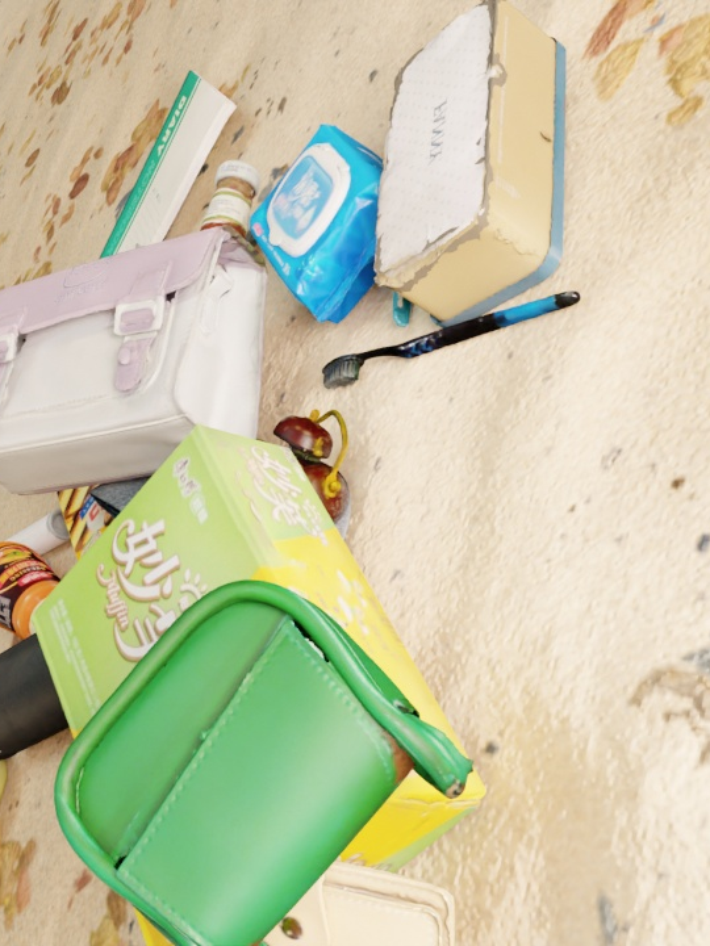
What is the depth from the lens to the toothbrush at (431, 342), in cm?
64.5
